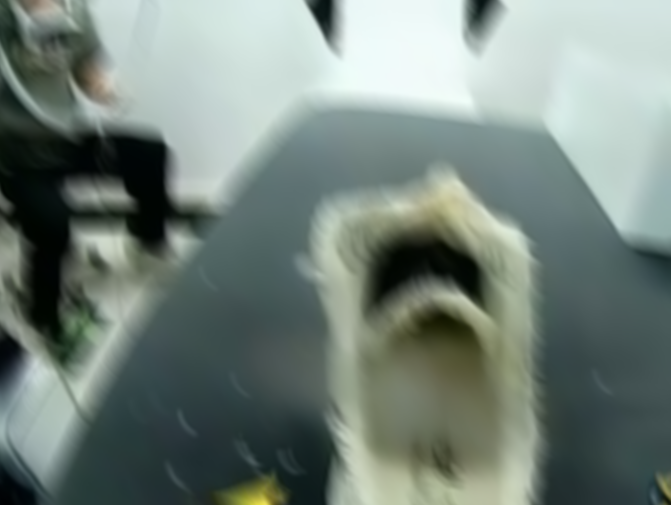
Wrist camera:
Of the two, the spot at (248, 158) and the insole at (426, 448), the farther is the spot at (248, 158).
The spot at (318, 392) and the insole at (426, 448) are 3.0 inches apart.
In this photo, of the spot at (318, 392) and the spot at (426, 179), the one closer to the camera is the spot at (318, 392).
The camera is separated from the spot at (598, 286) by 13.1 inches.
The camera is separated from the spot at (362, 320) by 7.5 inches.
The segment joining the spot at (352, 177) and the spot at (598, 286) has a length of 10.2 inches.
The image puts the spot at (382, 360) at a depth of 8.1 inches.
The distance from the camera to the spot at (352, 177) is 19.3 inches.
